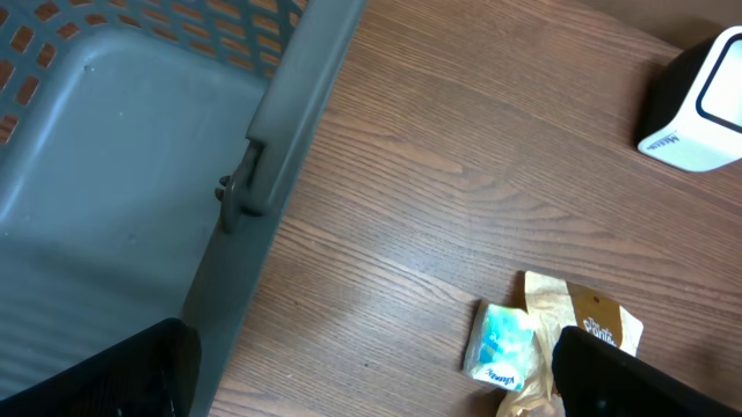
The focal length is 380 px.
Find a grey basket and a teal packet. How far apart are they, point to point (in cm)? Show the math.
Grey basket: pixel (143, 80), depth ≈ 34.8 cm
Teal packet: pixel (499, 349), depth ≈ 35.0 cm
Difference across the image ≈ 41.7 cm
Depth difference = 35.0 - 34.8 = 0.2 cm
Total distance = √(difference across the image² + depth difference²) = √(41.7² + 0.2²) = 41.7 cm
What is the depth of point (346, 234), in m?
0.381
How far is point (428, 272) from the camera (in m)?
0.385
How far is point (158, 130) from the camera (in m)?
0.345
